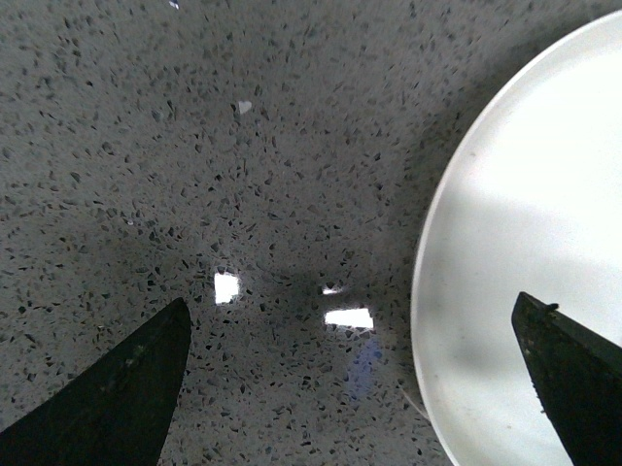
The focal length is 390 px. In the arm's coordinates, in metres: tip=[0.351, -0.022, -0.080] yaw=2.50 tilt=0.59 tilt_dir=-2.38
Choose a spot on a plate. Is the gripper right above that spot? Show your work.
Plate: at (526, 214)
Going straight down, the gripper lands at: (331, 298)
Gap right in the picture ≈ 0.067 m
Gap up in the picture ≈ 0.030 m
Picture right, in the arm's axes = (cos(yaw), sin(yaw)) = (cos(2.50), sin(2.50)) = (-0.801, 0.598)
Picture up, in the arm's axes = (-sin(yaw), cos(yaw)) = (-0.598, -0.801)
Move = gap right × picture right + gap up × picture up = 0.067 × (-0.801, 0.598) + 0.030 × (-0.598, -0.801) = (-0.072, 0.016) m
New position = tip + move = (0.351, -0.022) + (-0.072, 0.016) = (0.279, -0.006) m
Length of the move = √((-0.072)² + 0.016²) = 0.074 m
Lined up (within 0.02 m)? 0.074 ≥ 0.02, so no
